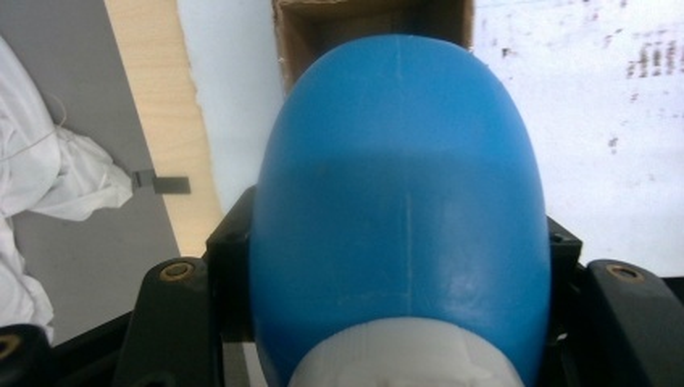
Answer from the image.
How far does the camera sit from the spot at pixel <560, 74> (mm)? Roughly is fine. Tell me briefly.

Its depth is about 325 millimetres.

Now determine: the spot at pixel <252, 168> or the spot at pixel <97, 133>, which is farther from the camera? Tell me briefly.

the spot at pixel <97, 133>

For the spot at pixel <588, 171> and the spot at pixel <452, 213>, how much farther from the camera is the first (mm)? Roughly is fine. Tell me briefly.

The spot at pixel <588, 171> sits 292 millimetres further back.

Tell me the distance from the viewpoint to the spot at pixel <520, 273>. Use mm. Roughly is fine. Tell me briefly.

66 millimetres.

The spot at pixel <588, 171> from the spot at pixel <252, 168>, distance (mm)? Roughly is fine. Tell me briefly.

Just about 350 millimetres.

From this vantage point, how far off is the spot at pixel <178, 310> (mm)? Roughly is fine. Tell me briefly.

Estimated at 62 millimetres.

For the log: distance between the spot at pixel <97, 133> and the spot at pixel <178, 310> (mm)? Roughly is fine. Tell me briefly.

About 1250 millimetres.

